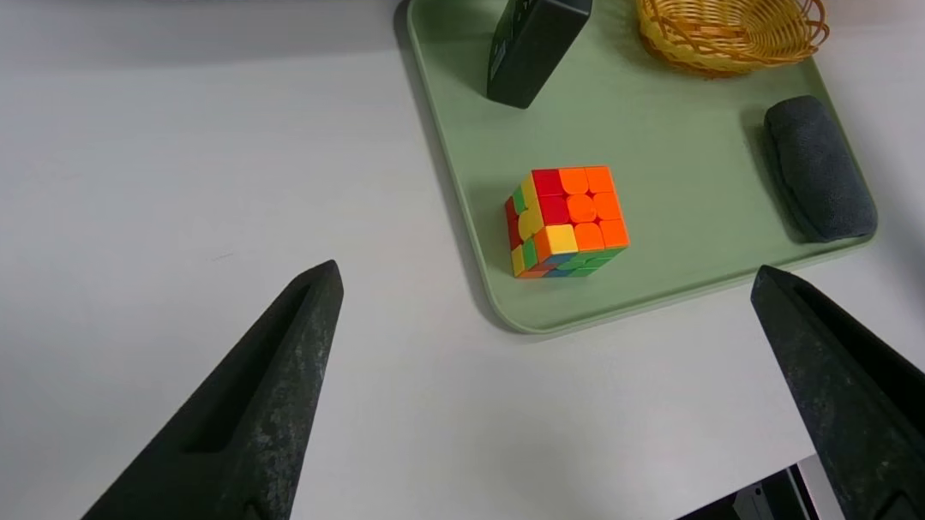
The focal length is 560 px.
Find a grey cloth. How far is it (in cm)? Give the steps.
Location: (825, 191)
Edge pixels: (783, 101), (845, 237)
Span in pixels = sqrt((845 - 783)**2 + (237 - 101)**2) = 149 px
True span ~ 12.3 cm
Distance from the camera = focal length * true span / span in pixels = 560 * 12.3 / 149 = 46.2 cm
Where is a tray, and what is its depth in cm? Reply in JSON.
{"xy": [623, 114], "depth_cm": 43.9}
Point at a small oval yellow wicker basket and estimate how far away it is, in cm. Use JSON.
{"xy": [726, 32], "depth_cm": 48.0}
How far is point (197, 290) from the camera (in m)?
0.31
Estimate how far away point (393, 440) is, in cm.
32.3
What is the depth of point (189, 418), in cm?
7.9
